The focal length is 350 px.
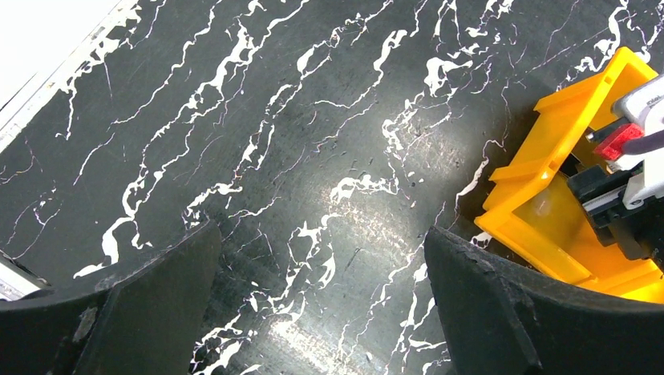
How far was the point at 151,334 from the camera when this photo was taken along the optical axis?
0.299 ft

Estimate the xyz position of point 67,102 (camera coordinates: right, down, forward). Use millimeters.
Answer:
(-225, -73, 288)

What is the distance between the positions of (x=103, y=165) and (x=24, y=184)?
6.3cm

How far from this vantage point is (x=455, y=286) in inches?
4.55

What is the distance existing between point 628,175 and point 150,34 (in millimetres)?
381

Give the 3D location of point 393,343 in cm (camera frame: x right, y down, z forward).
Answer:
(5.5, 14.1, 31.2)

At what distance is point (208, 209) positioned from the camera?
0.298m

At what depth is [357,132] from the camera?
326 millimetres

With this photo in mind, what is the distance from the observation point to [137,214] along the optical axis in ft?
0.947

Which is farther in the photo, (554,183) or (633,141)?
(554,183)

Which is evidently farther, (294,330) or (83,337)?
(294,330)

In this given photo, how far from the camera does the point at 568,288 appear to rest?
0.084 metres

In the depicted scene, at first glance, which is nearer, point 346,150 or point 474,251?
point 474,251

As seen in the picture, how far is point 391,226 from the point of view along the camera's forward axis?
32.2 cm

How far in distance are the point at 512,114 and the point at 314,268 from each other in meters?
0.250

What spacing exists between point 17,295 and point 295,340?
22.8cm

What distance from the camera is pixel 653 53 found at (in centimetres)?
39.0

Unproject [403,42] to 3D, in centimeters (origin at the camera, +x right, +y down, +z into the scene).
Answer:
(7.0, -14.2, 34.2)

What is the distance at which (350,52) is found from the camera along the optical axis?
33.3 cm

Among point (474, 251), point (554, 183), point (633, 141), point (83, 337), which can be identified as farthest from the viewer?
point (554, 183)

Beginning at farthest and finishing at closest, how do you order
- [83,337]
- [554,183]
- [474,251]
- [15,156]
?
[554,183] → [15,156] → [474,251] → [83,337]

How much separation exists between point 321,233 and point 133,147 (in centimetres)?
17.9

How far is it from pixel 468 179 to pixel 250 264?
22.0 cm
